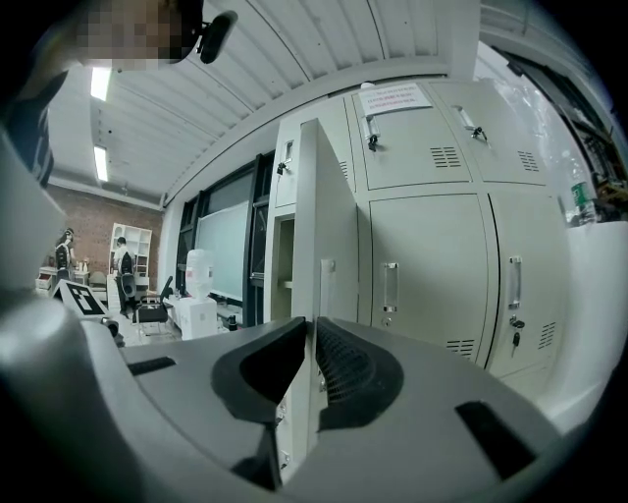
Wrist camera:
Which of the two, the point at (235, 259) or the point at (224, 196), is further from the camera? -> point at (224, 196)
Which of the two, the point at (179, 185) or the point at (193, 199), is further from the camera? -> point at (193, 199)
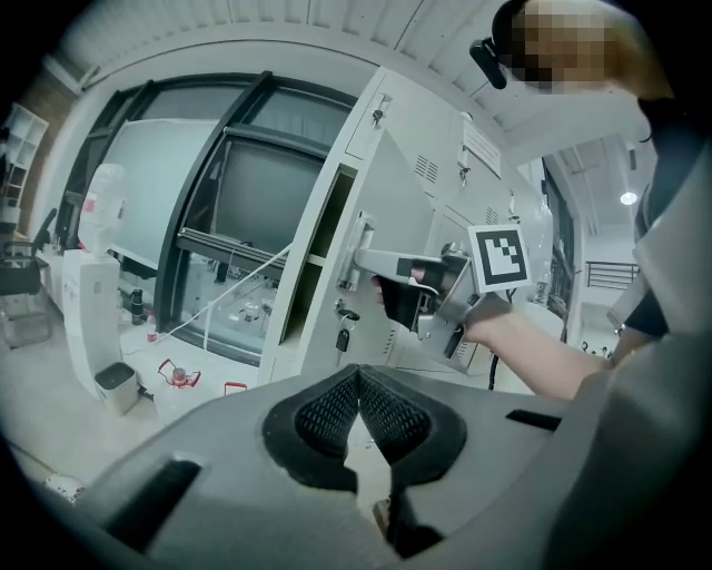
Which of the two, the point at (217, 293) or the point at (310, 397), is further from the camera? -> point at (217, 293)
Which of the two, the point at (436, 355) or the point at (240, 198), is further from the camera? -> point at (240, 198)
